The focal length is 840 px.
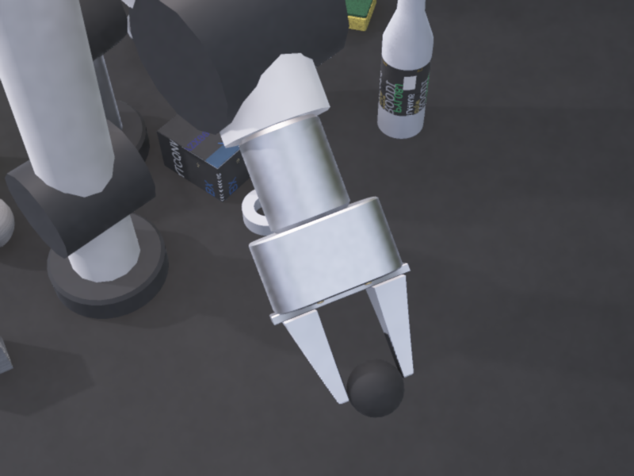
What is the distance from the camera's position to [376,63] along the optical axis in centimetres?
117.1

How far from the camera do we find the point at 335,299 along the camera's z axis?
565 millimetres

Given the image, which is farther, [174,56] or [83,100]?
[83,100]

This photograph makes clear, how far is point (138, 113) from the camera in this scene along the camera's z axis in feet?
3.505

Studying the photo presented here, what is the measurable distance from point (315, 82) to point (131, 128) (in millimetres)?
552

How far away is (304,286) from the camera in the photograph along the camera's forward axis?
0.540 meters

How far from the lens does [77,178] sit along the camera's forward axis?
770 millimetres

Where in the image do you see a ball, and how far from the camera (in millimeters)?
(375, 388), 559 millimeters

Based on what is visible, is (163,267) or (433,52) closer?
(163,267)

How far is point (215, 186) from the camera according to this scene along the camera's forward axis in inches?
39.53

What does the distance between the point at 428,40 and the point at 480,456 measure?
1.538ft

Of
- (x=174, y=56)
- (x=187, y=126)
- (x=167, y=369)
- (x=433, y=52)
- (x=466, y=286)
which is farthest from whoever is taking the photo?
(x=433, y=52)

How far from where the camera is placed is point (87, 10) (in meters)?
0.884

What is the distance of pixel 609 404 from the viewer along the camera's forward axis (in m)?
0.853

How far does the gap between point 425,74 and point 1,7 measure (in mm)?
541

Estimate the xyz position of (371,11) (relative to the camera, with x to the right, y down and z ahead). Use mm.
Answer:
(79, -329, 1221)

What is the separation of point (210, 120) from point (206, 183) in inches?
18.50

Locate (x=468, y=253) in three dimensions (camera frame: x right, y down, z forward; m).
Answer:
(0.175, 0.018, 0.970)
